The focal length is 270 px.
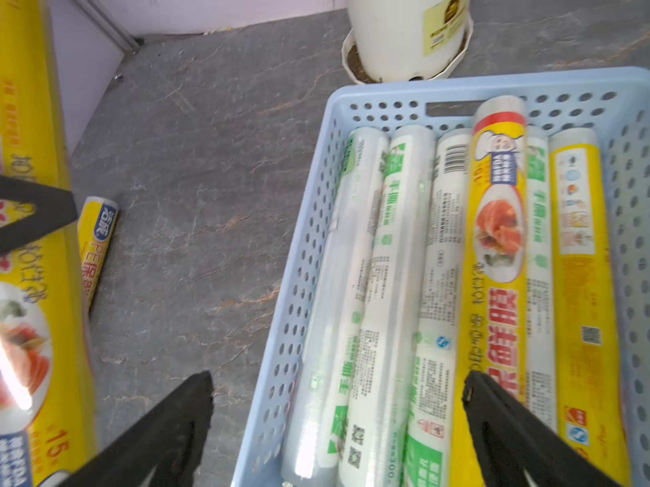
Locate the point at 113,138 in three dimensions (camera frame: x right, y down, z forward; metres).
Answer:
(-0.389, -0.180, 0.514)

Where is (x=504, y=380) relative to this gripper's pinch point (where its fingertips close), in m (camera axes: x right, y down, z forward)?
(0.102, 0.026, 0.062)

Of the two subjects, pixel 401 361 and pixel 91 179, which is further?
pixel 91 179

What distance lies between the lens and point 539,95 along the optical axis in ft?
0.713

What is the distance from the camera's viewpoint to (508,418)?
0.073 metres

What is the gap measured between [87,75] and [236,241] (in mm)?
512

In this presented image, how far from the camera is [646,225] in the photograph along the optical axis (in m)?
0.176

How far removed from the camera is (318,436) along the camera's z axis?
0.214m

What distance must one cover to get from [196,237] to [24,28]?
25.8 cm

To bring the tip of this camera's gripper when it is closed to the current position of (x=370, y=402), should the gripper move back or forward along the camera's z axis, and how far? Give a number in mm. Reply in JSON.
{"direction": "forward", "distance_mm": 112}

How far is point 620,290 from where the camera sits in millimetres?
193

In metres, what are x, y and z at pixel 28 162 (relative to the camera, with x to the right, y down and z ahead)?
(-0.139, -0.036, 0.133)

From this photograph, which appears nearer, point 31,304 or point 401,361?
point 31,304

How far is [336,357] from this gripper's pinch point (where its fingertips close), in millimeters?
140

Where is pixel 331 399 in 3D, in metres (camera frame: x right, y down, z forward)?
(0.006, 0.116, 0.220)

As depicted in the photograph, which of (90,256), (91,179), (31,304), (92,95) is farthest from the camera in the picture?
(92,95)

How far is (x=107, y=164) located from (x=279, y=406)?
0.507 meters

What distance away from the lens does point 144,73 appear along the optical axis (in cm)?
56.0

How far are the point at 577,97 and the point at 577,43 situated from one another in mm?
161

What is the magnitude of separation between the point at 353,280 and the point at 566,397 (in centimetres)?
16.8

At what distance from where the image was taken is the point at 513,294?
0.170 m

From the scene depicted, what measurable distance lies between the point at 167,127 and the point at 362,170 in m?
0.386

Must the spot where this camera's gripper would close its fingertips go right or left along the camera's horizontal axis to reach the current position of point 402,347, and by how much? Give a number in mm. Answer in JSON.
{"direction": "right", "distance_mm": 58}

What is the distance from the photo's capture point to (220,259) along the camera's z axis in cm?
35.1

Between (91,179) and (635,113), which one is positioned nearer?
(635,113)

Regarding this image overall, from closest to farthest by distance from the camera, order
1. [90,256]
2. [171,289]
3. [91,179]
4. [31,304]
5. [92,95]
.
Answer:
[31,304] < [171,289] < [90,256] < [91,179] < [92,95]

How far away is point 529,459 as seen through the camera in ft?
0.215
